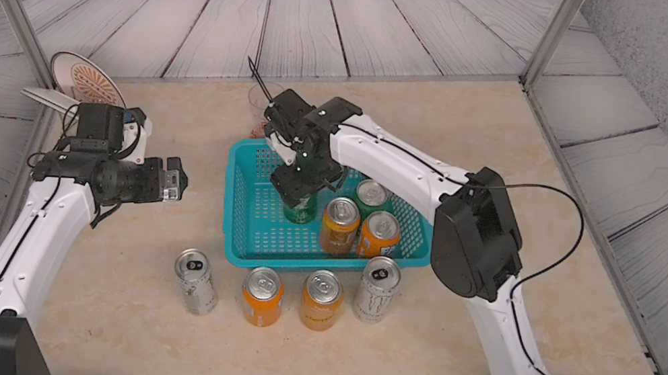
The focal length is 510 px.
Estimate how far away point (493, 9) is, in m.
1.117
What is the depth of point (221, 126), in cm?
114.4
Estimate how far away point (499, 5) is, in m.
1.109
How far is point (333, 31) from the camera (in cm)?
116.1
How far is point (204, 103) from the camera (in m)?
1.188
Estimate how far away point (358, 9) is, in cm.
111.5
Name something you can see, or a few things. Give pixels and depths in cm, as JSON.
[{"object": "silver drink can", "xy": [192, 266], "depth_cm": 77.8}, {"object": "white monster energy can", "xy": [378, 286], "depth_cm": 76.2}, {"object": "patterned upright plate", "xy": [74, 76], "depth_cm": 105.9}, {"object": "white flat plate", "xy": [50, 100], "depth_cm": 92.0}]
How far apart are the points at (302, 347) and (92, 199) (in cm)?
46.5
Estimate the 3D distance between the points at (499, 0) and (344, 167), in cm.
67.1
